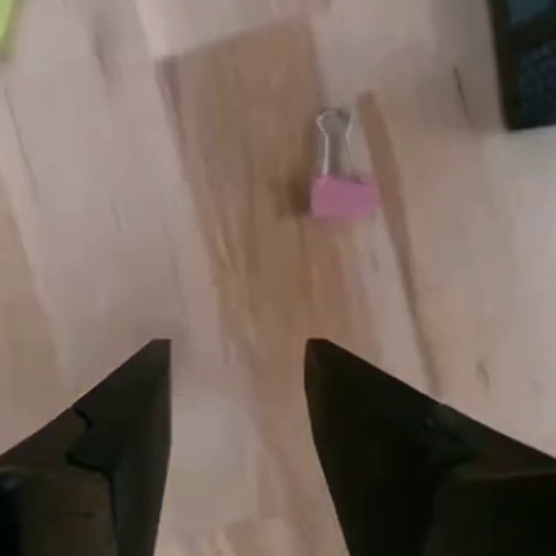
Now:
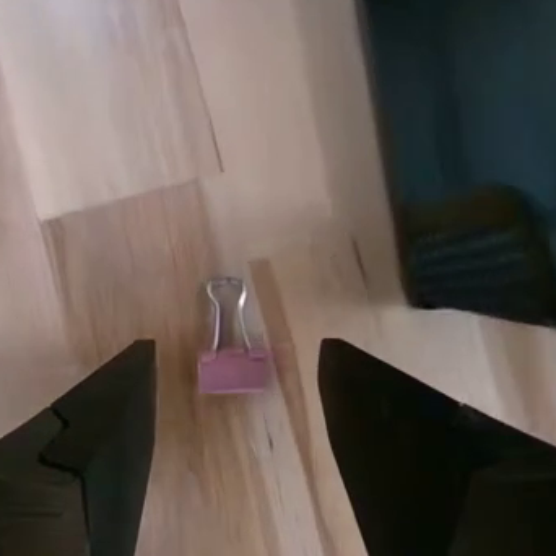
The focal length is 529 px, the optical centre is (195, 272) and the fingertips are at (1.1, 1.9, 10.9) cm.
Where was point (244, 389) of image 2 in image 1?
[349, 211]
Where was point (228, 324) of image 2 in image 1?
[336, 152]
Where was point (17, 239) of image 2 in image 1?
[132, 78]
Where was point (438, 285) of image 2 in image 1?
[544, 98]
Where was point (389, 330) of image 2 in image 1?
[488, 155]
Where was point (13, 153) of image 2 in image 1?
out of view
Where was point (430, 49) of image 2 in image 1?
out of view
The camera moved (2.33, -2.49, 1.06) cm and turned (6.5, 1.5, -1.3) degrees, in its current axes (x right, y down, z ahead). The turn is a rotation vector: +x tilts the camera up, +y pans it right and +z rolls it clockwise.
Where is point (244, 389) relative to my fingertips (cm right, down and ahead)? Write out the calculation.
In image 1: (349, 211)
Lens distortion: small
Without the rotation = (349, 211) rotated by (-6.5, -1.5, 1.3) degrees = (334, 275)
Parallax in y = 275 - 389 = -114 px
Pixels from centre = 275 - 272 = 3 px
Depth = (focal length * move down - pixels from centre * move ahead) / parallax = (529 * (-2.49) - 3 * 1.06) / (-114) = (-1317.21 - 3.18) / (-114) = -1320.39 / (-114) = 11.6 cm
Right of the camera = (x - centre x) * depth / focal length = (244 - 195) * 11.6 / 529 = 1.1 cm
Down from the camera = (y - centre y) * depth / focal length = (389 - 272) * 11.6 / 529 = 2.6 cm
Offset = (right, down, depth) - fingertips = (1.1, 2.6, 11.6) - (1.1, 1.9, 10.9) = (0.0, 0.7, 0.7) cm
Would closing now pinch that exact spot? yes
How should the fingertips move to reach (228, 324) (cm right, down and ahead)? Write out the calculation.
In image 1: (336, 152)
Lens distortion: small
Without the rotation = (336, 152) rotated by (-6.5, -1.5, 1.3) degrees = (321, 217)
Parallax in y = 217 - 324 = -107 px
Pixels from centre = 217 - 272 = -55 px
Depth = (focal length * move down - pixels from centre * move ahead) / parallax = (529 * (-2.49) - (-55) * 1.06) / (-107) = (-1317.21 - (-58.3)) / (-107) = -1258.91 / (-107) = 11.8 cm
Right of the camera = (x - centre x) * depth / focal length = (228 - 195) * 11.8 / 529 = 0.7 cm
Down from the camera = (y - centre y) * depth / focal length = (324 - 272) * 11.8 / 529 = 1.2 cm
Offset = (right, down, depth) - fingertips = (0.7, 1.2, 11.8) - (1.1, 1.9, 10.9) = (-0.4, -0.7, 0.9) cm
Would closing now pinch that exact spot? maybe
